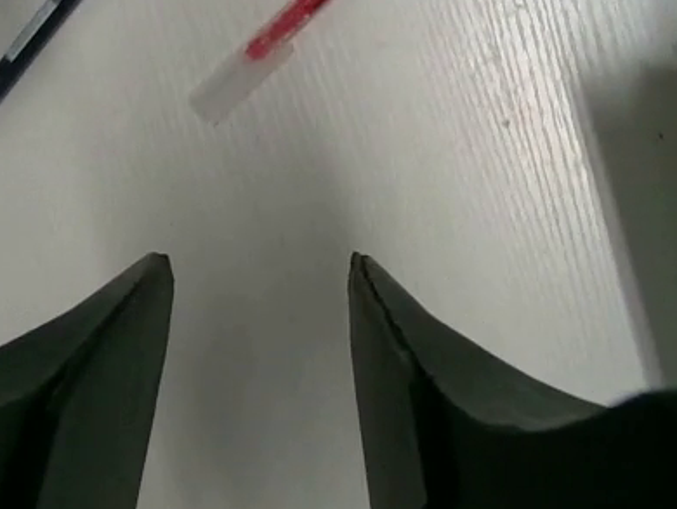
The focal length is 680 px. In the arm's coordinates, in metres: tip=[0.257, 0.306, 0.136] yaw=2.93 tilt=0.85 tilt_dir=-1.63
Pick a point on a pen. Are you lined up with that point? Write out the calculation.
Pen: at (250, 63)
Spot straight below the gripper: (325, 220)
Offset right in the image ≈ -0.030 m
Offset up in the image ≈ 0.061 m
Image right, in the arm's axes = (cos(yaw), sin(yaw)) = (cos(2.93), sin(2.93)) = (-0.978, 0.210)
Image up, in the arm's axes = (-sin(yaw), cos(yaw)) = (-0.210, -0.978)
Move = offset right * image right + offset up * image up = -0.030 * (-0.978, 0.210) + 0.061 * (-0.210, -0.978) = (0.017, -0.066) m
New position = tip + move = (0.257, 0.306) + (0.017, -0.066) = (0.274, 0.240) m
Length of the move = sqrt(0.017^2 + (-0.066)^2) = 0.068 m
Lined up (within 0.02 m)? 0.068 >= 0.02, so no
